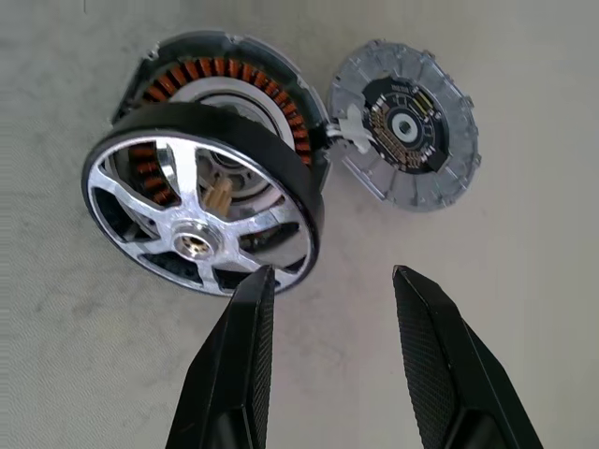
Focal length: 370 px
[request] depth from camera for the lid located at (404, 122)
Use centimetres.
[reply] 18.8 cm, roughly.
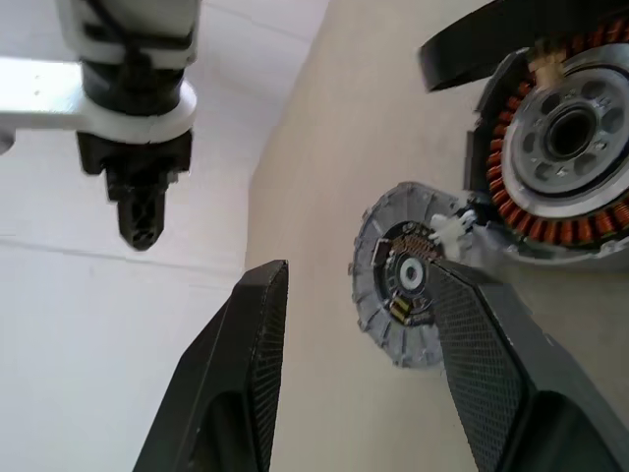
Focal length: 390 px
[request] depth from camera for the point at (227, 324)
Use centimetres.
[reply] 6.9 cm, roughly.
